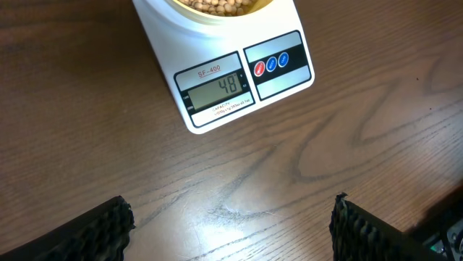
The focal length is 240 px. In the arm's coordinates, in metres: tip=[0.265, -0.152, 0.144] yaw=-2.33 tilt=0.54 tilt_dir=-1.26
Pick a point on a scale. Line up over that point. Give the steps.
Scale: at (235, 61)
Going straight down, the gripper lands at: (192, 165)
Error right in the picture ~ 0.039 m
Error up in the picture ~ 0.103 m
Picture right, in the arm's axes = (cos(yaw), sin(yaw)) = (cos(-2.33), sin(-2.33)) = (-0.688, -0.725)
Picture up, in the arm's axes = (-sin(yaw), cos(yaw)) = (0.725, -0.688)
Move = error right * picture right + error up * picture up = 0.039 * (-0.688, -0.725) + 0.103 * (0.725, -0.688) = (0.048, -0.099) m
New position = tip + move = (0.265, -0.152) + (0.048, -0.099) = (0.313, -0.251) m
Length of the move = sqrt(0.048**2 + (-0.099)**2) = 0.110 m
Already lined up (within 0.02 m)? 0.110 >= 0.02, so no
